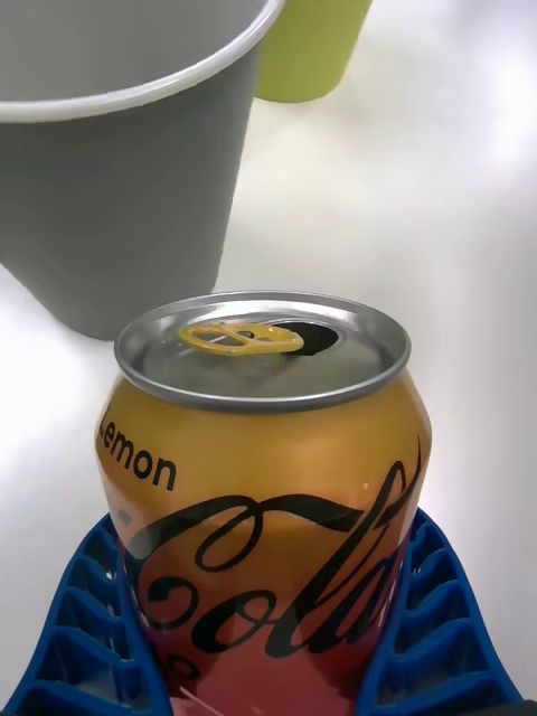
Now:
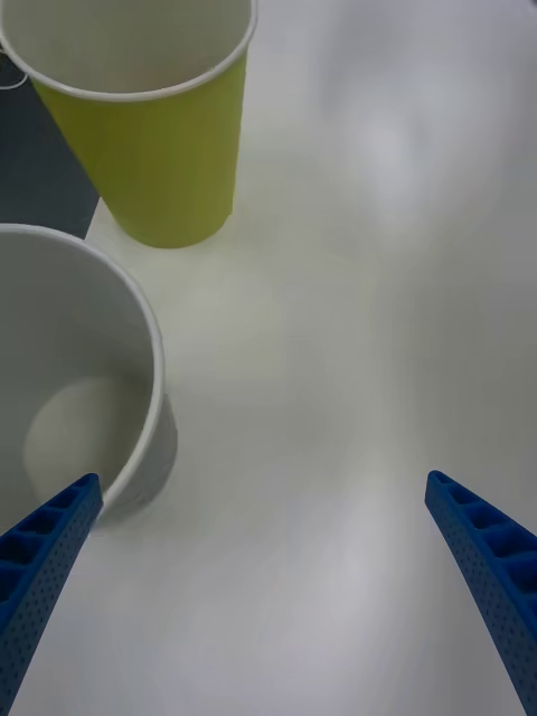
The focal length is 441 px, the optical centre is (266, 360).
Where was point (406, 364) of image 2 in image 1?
[497, 284]
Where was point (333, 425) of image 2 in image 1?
[400, 319]
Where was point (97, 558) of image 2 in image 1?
[84, 372]
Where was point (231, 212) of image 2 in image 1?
[337, 85]
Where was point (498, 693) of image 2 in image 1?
out of view
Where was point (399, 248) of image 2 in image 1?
[513, 173]
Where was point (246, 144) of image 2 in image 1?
[369, 34]
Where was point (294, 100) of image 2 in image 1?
[430, 10]
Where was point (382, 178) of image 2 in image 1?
[508, 104]
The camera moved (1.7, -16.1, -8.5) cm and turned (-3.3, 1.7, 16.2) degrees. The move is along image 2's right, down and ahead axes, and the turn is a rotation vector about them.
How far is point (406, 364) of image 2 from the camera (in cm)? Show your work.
Same point in image 1: (497, 284)
Lens distortion: small
Corrected for the turn = (497, 284) rotated by (3.3, -1.7, -16.2) degrees = (450, 199)
Disparity in y = 199 - 364 = -165 px
Pixels from centre = 199 - 360 = -161 px
Depth = (focal length · move down - pixels from centre · move ahead) / disparity = (441 · (-16.1) - (-161) · (-8.5)) / (-165) = (-7100.1 - 1368.5) / (-165) = -8468.6 / (-165) = 51.3 cm
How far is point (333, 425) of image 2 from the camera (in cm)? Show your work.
Same point in image 1: (400, 319)
Lens distortion: small
Corrected for the turn = (400, 319) rotated by (3.3, -1.7, -16.2) degrees = (367, 260)
Disparity in y = 260 - 425 = -165 px
Pixels from centre = 260 - 360 = -100 px
Depth = (focal length · move down - pixels from centre · move ahead) / disparity = (441 · (-16.1) - (-100) · (-8.5)) / (-165) = (-7100.1 - 850) / (-165) = -7950.1 / (-165) = 48.2 cm
